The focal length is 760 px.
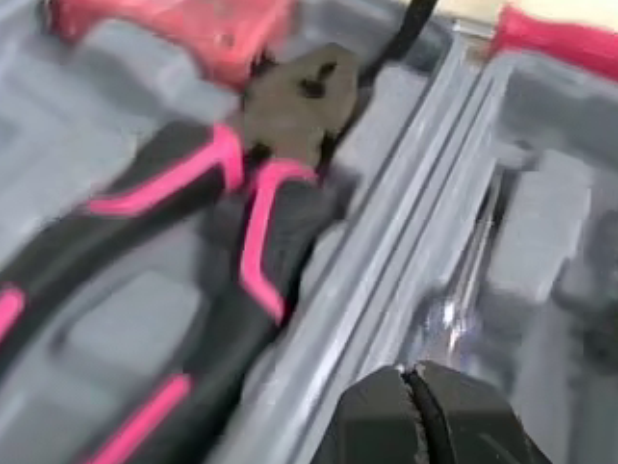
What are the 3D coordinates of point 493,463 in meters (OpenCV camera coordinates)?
(0.017, 0.021, 0.067)

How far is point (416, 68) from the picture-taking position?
0.778 feet

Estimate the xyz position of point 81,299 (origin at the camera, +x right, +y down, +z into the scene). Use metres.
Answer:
(-0.045, 0.014, 0.154)

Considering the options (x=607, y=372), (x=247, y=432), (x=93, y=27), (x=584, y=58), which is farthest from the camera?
(x=584, y=58)

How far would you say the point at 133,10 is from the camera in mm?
217

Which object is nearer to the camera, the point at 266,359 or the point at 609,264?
the point at 266,359

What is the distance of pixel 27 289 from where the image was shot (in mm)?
148

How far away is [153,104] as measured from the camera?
0.202 metres

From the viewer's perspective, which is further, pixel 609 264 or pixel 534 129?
pixel 534 129

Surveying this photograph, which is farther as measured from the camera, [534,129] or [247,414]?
[534,129]

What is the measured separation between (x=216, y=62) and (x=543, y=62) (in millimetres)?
101

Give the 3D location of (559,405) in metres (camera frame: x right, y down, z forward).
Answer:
(0.056, 0.038, 0.162)

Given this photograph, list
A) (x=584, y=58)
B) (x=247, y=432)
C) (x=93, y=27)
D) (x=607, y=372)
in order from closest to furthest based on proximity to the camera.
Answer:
1. (x=247, y=432)
2. (x=607, y=372)
3. (x=93, y=27)
4. (x=584, y=58)

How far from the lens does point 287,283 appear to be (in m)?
0.164

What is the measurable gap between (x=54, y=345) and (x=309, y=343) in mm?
49

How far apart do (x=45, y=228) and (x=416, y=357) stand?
8.2 centimetres

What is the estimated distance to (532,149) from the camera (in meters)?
0.222

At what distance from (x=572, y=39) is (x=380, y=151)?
0.109 meters

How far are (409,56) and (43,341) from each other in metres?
0.143

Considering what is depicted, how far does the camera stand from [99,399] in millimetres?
138

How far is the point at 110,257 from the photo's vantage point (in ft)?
0.528

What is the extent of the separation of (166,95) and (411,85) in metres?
0.070

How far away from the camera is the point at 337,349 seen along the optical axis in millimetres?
154
